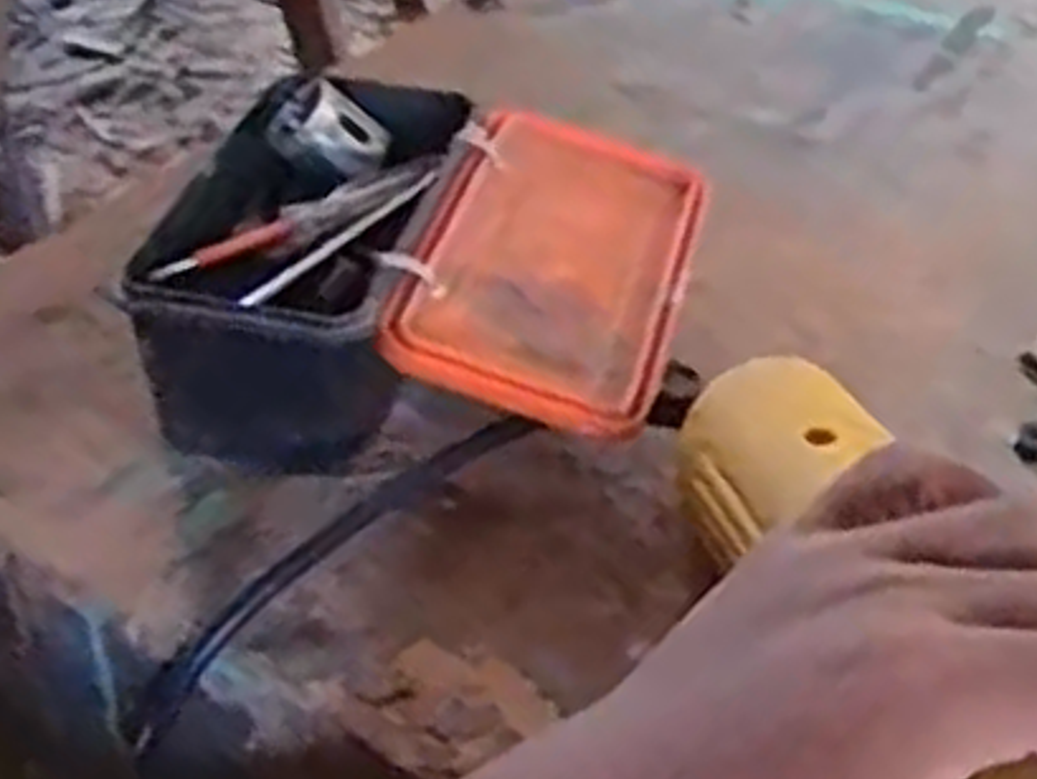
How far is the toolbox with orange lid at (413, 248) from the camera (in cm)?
48.4
